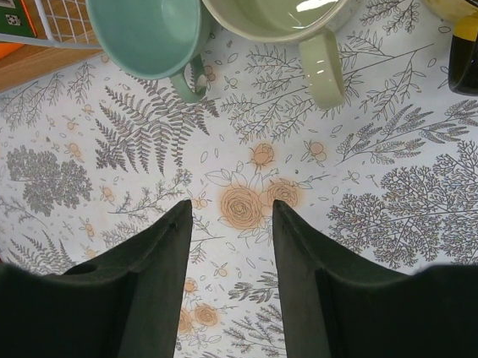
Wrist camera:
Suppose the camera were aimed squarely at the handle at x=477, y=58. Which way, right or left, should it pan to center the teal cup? left
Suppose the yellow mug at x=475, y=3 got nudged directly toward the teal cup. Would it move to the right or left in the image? left
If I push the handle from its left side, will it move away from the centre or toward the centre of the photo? away from the centre
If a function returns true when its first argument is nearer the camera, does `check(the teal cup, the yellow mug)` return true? no
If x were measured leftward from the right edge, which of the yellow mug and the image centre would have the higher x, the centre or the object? the centre
